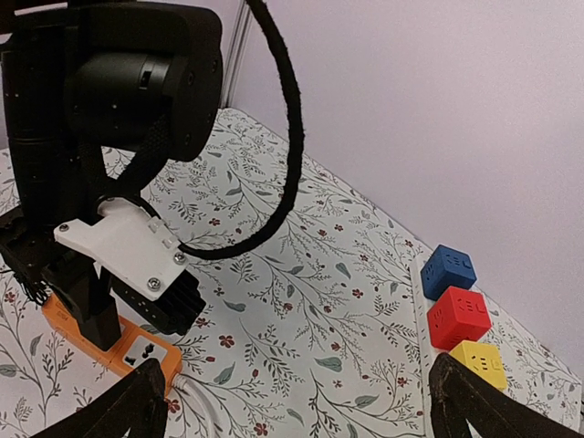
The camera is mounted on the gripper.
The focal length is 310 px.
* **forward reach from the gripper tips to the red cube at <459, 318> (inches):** 6.8
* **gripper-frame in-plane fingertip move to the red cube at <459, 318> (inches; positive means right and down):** [+7.6, +6.0]
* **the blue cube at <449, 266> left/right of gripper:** right
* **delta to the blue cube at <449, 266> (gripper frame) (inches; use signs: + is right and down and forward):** [+8.4, +5.4, +10.2]
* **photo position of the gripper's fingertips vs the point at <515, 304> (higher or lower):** lower
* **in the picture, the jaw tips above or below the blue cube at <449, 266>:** below
